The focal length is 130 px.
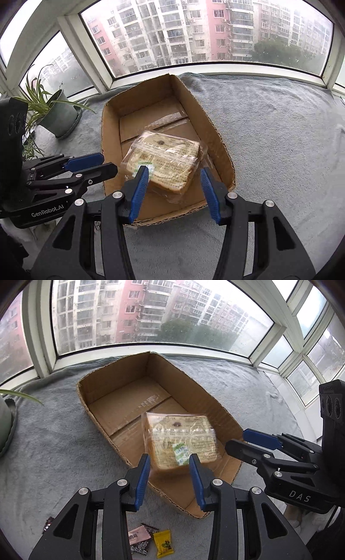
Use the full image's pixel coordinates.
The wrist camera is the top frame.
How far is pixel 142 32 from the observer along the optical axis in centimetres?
26.9

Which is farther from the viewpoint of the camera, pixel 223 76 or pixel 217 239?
pixel 223 76

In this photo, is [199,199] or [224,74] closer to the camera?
[199,199]

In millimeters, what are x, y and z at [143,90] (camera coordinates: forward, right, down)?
(280, -65, -102)

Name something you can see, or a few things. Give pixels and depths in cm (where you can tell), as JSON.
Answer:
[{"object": "clear-wrapped bread pack", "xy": [166, 162]}, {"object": "grey cloth", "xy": [280, 151], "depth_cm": 18.7}, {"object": "open cardboard box", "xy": [110, 121], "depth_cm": 26.0}, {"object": "potted plant", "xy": [58, 118]}]

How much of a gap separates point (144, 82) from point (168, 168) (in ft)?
0.63

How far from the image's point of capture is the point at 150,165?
18.6 cm

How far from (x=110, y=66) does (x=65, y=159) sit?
13.83 inches

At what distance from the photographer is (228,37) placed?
0.849 feet

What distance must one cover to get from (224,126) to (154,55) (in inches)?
10.97

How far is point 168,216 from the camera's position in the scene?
0.476 feet

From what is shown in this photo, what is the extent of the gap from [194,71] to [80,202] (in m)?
0.37

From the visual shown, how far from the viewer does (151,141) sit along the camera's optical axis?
0.21 meters

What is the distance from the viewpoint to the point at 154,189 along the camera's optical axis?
18.2 centimetres

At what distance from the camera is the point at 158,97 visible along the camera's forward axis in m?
0.30

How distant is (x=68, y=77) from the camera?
1.223 feet

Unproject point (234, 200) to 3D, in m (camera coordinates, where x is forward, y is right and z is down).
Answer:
(0.069, 0.038, 0.040)

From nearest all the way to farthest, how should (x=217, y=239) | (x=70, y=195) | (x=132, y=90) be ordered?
(x=70, y=195)
(x=217, y=239)
(x=132, y=90)
